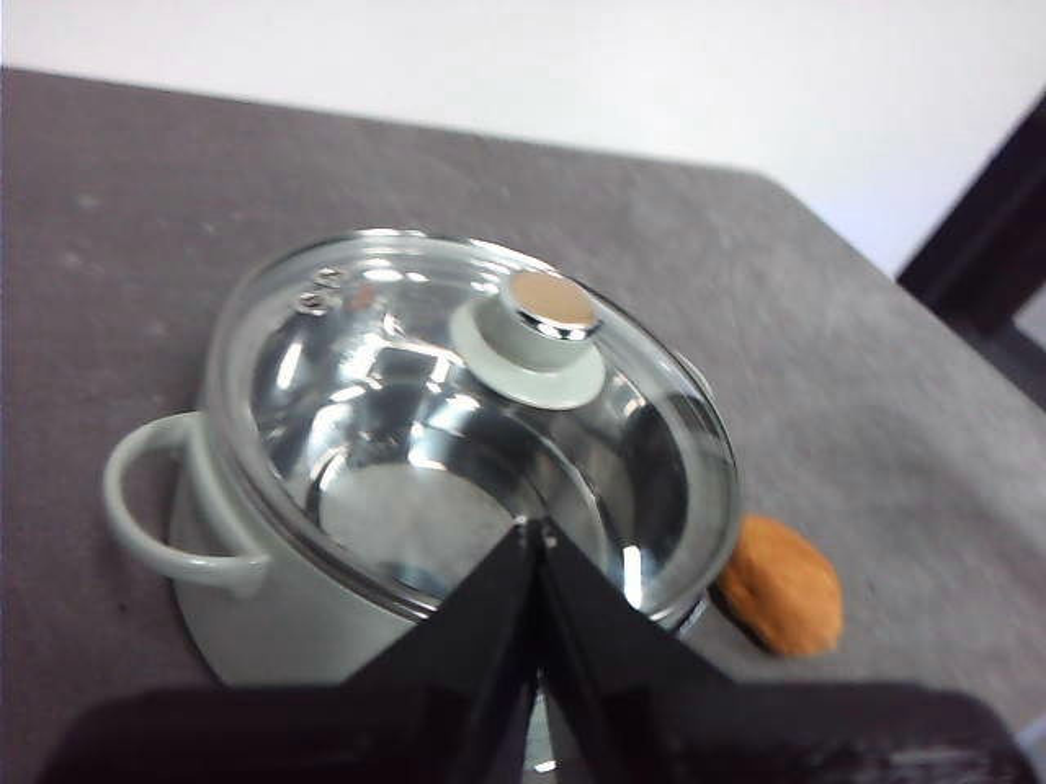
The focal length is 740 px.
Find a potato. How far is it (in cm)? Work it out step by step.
Location: (782, 583)
Edges: (746, 625), (819, 552)
Apparent size = sqrt((819 - 746)^2 + (625 - 552)^2) = 103 px
Real size ≈ 6.3 cm
Depth = focal length * real size / apparent size = 740 * 6.3 / 103 = 45.3 cm
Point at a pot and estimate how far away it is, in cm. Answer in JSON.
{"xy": [280, 614], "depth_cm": 26.4}
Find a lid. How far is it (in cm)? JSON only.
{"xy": [411, 410], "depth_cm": 42.0}
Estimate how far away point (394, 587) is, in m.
0.242
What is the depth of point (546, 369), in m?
0.298
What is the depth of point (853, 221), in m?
1.380
